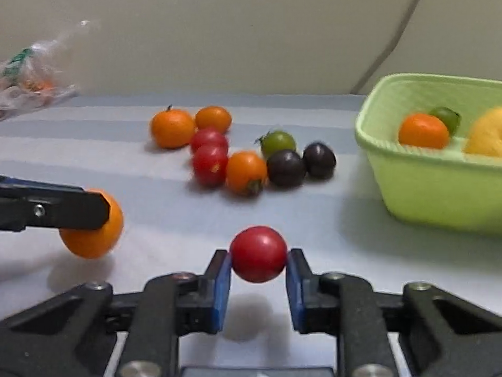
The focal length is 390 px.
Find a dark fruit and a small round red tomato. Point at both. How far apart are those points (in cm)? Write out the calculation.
Dark fruit: pixel (319, 159), depth ≈ 26.6 cm
Small round red tomato: pixel (211, 159), depth ≈ 26.7 cm
Difference across the image ≈ 7.4 cm
Depth difference = 26.7 - 26.6 = 0.1 cm
Total distance = √(difference across the image² + depth difference²) = √(7.4² + 0.1²) = 7.4 cm
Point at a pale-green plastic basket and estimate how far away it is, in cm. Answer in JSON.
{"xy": [446, 187], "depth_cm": 18.5}
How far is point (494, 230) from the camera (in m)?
0.191
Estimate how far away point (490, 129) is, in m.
0.195
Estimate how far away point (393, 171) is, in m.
0.198
